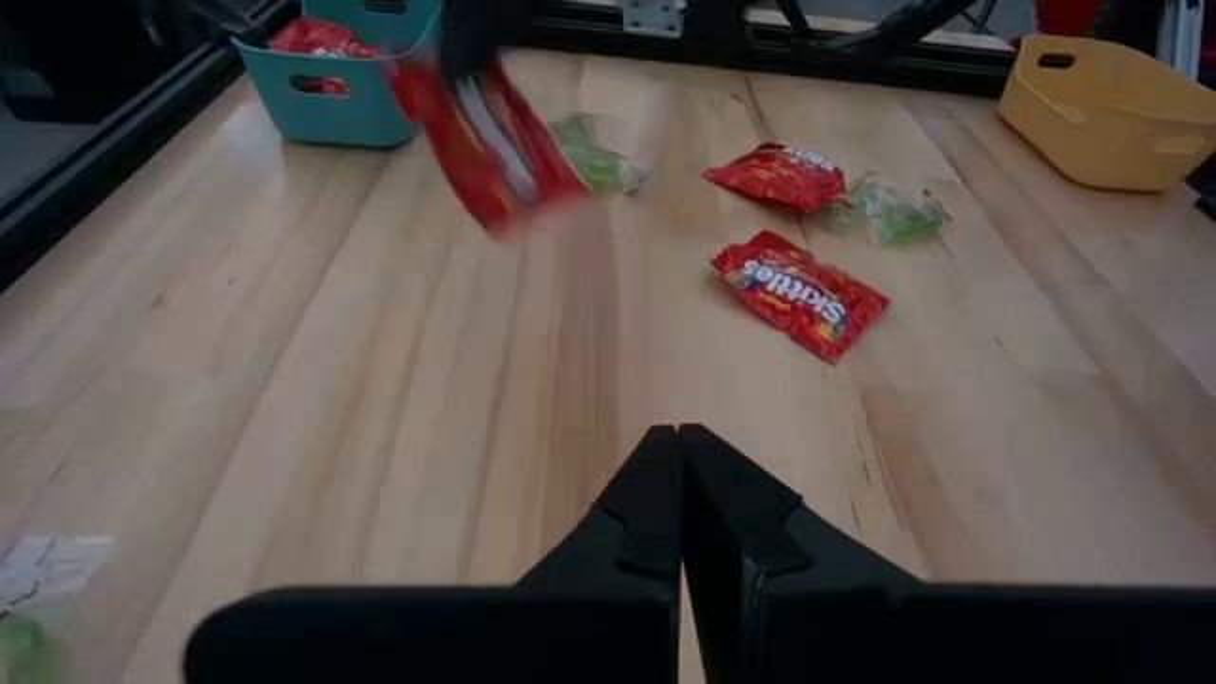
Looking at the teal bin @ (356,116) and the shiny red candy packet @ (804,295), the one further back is the teal bin.
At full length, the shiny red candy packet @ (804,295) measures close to 8.2 centimeters.
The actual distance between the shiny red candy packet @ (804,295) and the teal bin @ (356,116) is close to 27.5 centimeters.
